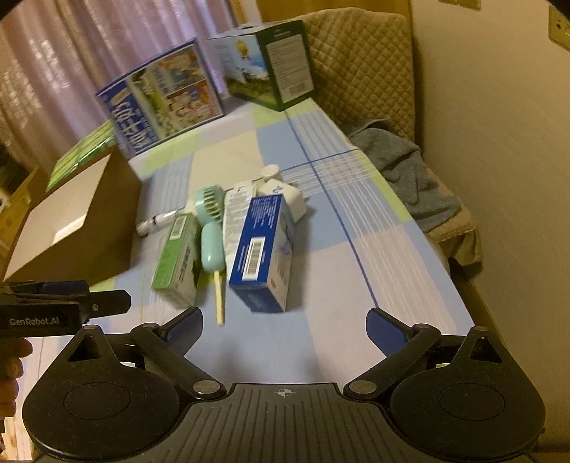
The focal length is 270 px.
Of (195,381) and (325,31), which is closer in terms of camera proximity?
(195,381)

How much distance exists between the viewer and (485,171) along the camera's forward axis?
63.3 centimetres

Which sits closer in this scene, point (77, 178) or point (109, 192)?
point (109, 192)

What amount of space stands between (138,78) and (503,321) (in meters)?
1.366

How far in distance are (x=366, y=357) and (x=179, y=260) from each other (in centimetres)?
23.6

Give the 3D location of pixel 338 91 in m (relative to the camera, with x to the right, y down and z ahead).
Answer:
(0.161, -0.475, 0.711)

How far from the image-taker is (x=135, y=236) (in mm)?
437

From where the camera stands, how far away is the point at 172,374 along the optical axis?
61mm

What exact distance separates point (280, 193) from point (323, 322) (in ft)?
0.546

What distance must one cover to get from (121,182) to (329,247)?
0.410 metres

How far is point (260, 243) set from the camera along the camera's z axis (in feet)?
0.887

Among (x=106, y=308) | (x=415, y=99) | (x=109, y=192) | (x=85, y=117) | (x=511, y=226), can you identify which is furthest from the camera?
(x=85, y=117)

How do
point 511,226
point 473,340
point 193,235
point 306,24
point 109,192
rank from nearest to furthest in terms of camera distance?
point 473,340 < point 193,235 < point 109,192 < point 306,24 < point 511,226

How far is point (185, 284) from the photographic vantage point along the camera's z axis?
0.308m

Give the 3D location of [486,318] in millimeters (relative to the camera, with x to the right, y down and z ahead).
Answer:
(787, 286, 802)

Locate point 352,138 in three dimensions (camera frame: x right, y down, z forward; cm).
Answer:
(19.8, -32.2, 73.1)

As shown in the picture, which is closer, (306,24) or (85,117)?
(306,24)

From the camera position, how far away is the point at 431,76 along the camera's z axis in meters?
0.666

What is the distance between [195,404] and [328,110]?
33.39 inches

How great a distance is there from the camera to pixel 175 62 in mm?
472

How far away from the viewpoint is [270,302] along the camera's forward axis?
270 millimetres

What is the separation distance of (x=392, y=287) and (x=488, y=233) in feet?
2.377

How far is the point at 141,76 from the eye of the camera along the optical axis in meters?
0.472
